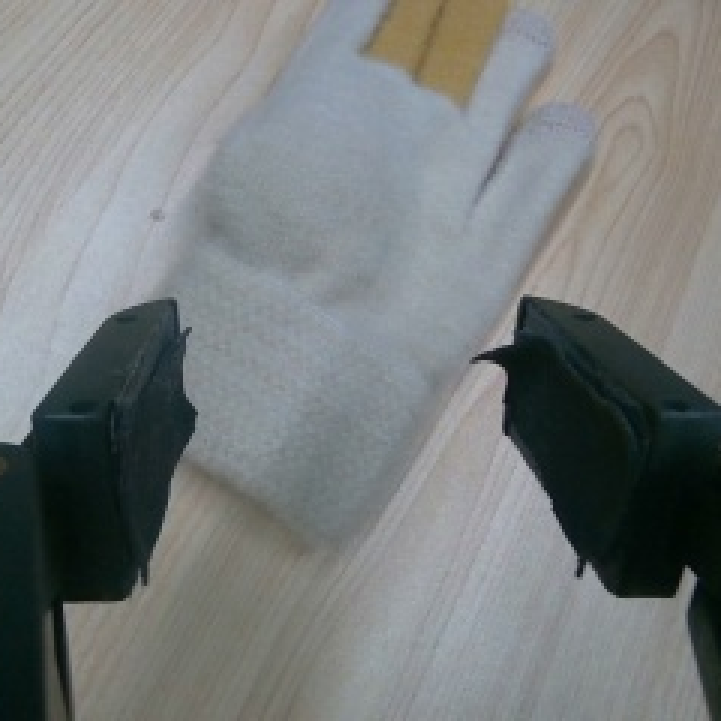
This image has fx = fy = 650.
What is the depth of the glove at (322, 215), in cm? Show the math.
Real size ≈ 9.2 cm
Opposite edges: (218, 150), (493, 322)
Apparent size = sqrt((493 - 218)^2 + (322 - 150)^2) = 324 px
Depth = focal length * real size / apparent size = 650 * 9.2 / 324 = 18.5 cm
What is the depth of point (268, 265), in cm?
17.2
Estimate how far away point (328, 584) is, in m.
0.164
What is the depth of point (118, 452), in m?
0.076
